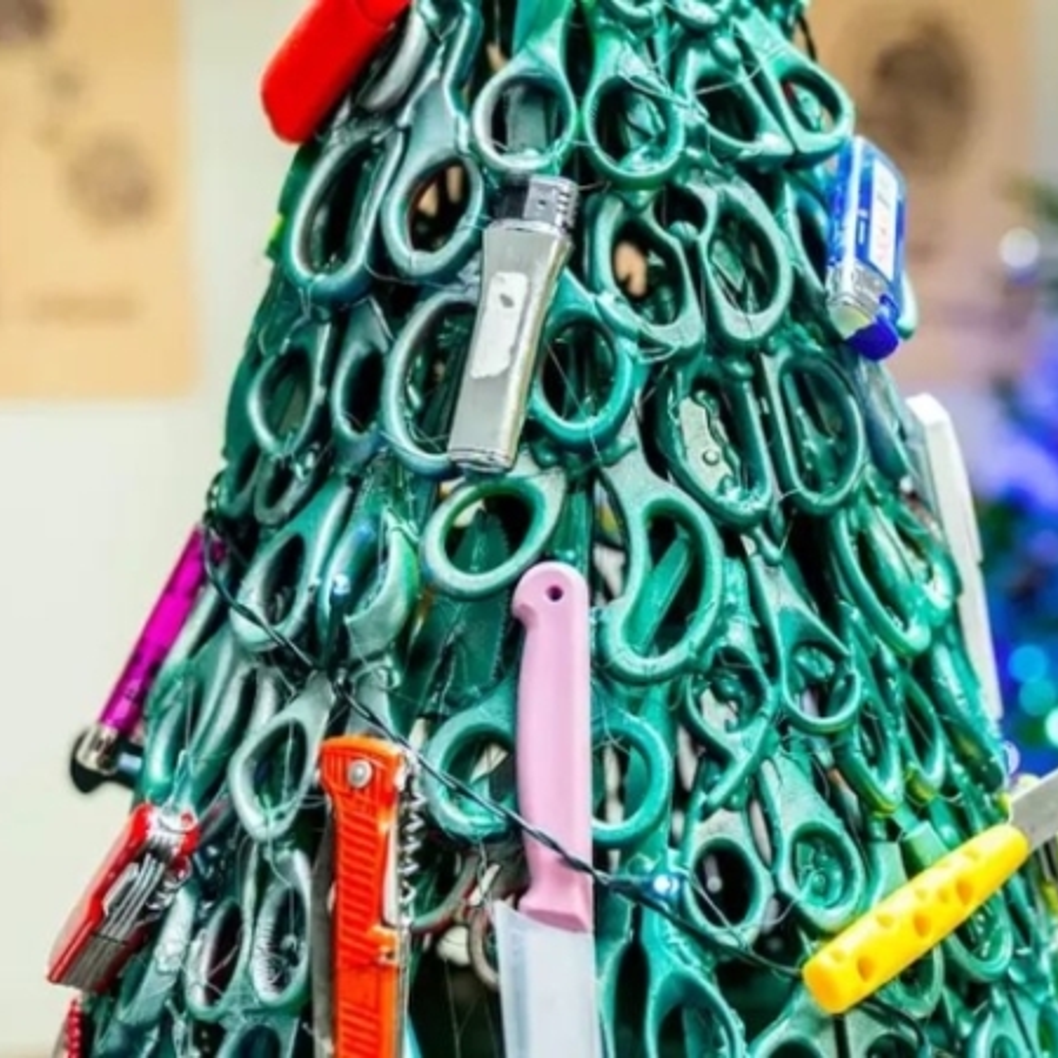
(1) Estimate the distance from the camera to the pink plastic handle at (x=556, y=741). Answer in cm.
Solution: About 71.2 centimetres
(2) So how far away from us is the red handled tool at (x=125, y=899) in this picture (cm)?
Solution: About 74.5 centimetres
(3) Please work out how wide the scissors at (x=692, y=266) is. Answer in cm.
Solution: About 6.0 centimetres
